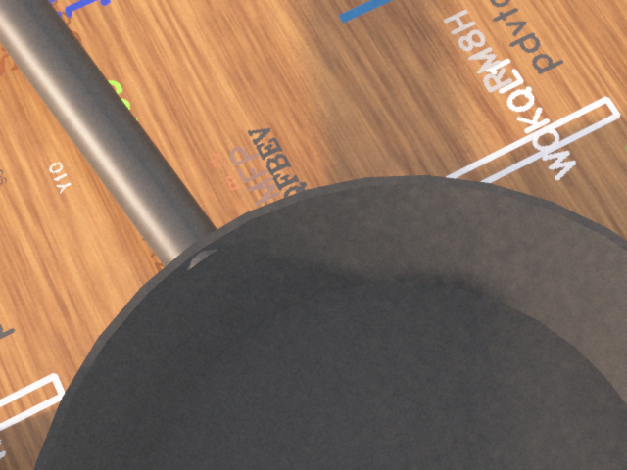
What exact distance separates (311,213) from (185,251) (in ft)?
0.14

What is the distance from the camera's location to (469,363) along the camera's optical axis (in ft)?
1.01

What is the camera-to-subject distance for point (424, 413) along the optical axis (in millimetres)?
304

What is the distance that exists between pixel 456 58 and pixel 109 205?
151 mm

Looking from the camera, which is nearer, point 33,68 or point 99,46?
point 33,68

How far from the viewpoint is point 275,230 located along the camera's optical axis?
0.29 metres

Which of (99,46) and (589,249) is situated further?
(99,46)

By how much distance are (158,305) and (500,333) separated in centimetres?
12.4

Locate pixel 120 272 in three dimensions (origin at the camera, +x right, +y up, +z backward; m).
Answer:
(-0.073, -0.014, -0.323)

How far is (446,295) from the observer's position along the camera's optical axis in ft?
1.04

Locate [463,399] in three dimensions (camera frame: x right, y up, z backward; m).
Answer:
(0.054, -0.059, -0.306)

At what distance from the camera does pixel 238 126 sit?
13.39 inches

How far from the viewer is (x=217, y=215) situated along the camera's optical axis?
1.081ft

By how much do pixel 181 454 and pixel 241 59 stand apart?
0.517 feet

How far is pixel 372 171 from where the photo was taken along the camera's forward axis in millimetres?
335

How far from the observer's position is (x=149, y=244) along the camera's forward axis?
0.941ft

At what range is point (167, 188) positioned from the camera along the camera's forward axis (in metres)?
0.28

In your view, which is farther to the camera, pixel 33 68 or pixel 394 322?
pixel 394 322

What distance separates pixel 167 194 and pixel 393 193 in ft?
0.25

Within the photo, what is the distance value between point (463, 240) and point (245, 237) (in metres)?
0.08

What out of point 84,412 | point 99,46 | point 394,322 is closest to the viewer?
point 84,412

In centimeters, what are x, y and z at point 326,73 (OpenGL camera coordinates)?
(0.5, 6.5, -34.7)

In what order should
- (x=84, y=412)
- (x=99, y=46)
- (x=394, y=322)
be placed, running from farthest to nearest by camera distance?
(x=99, y=46) > (x=394, y=322) > (x=84, y=412)
